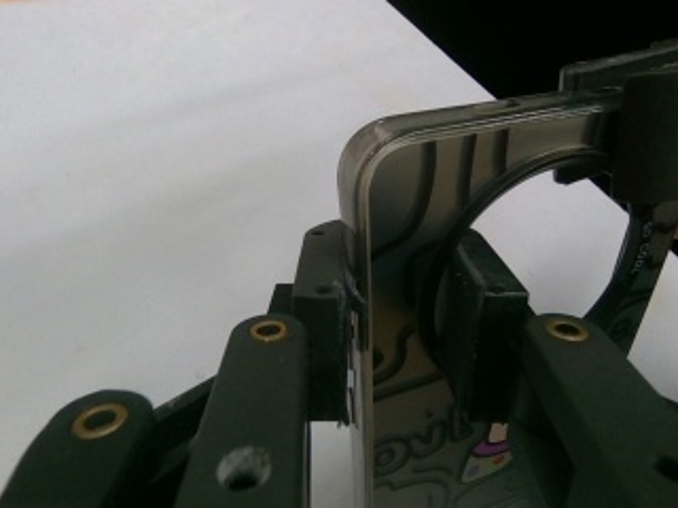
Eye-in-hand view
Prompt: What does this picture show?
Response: Black gripper fingers are holding the edge of a see-through, smoky phone case with a large round opening, above a white surface.

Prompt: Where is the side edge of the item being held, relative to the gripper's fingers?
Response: It is between the two black fingers.

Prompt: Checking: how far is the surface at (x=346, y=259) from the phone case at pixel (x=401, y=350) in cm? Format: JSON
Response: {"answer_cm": 2.2}

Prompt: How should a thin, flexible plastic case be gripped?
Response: Gently, by its edge

